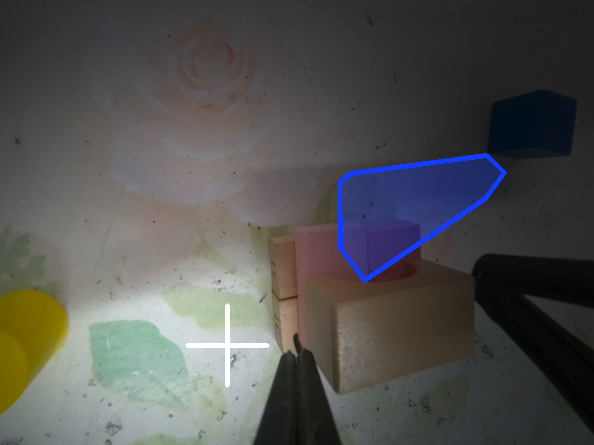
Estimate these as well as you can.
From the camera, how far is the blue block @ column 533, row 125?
6.3 inches.

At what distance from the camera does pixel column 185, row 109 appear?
5.1 inches.

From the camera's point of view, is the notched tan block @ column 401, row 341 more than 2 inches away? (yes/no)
Yes.

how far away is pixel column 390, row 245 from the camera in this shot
5.3 inches.

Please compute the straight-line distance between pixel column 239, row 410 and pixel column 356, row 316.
3.7 inches.

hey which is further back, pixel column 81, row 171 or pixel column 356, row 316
Pixel column 81, row 171.

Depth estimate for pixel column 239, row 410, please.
6.0 inches.

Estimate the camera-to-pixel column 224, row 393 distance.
5.9 inches.

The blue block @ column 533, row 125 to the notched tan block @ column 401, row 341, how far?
5.5 inches.

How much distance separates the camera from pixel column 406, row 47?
6.3 inches.

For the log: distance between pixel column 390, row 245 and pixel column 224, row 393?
4.1 inches.

